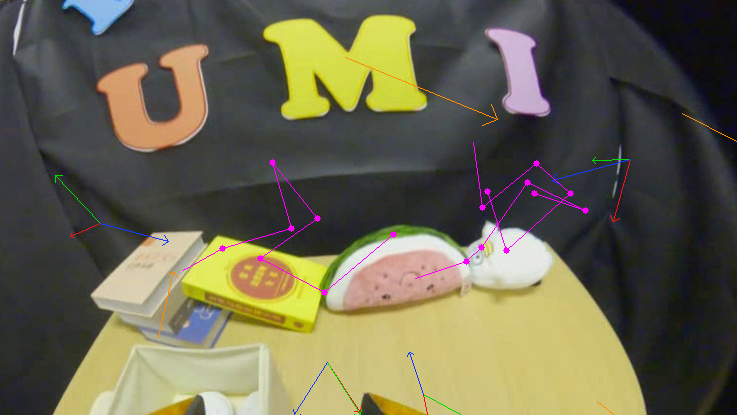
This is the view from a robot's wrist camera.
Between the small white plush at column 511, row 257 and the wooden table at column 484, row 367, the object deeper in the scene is the small white plush.
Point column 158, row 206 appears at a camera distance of 30.2 inches.
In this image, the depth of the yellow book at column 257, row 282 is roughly 21.5 inches.
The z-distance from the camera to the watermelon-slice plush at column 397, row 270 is 21.6 inches.
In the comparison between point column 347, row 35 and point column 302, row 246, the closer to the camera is point column 347, row 35.
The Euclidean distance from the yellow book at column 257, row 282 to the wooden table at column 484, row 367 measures 18.0 inches.
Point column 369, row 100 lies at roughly 29.3 inches from the camera.
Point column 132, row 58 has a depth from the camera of 23.9 inches.
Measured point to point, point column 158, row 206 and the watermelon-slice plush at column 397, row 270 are 27.9 inches apart.
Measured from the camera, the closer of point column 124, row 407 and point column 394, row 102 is point column 124, row 407.
